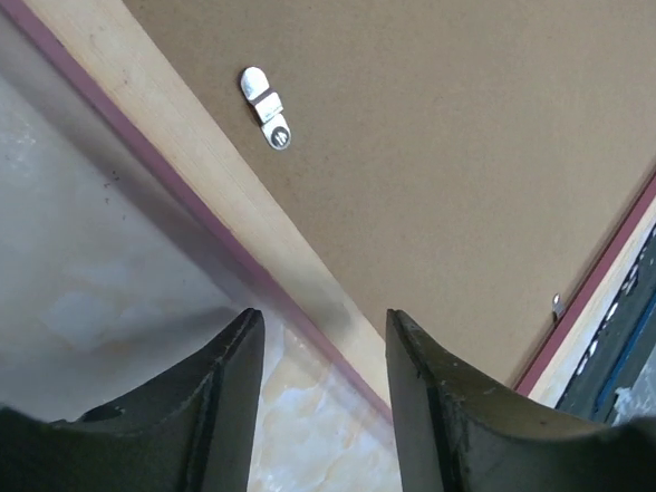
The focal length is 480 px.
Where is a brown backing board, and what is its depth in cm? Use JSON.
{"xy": [489, 109], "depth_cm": 20.4}
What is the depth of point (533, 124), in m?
0.225
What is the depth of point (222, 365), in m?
0.100
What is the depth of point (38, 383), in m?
0.123
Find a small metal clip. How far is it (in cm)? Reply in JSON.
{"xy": [262, 98], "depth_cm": 13.4}
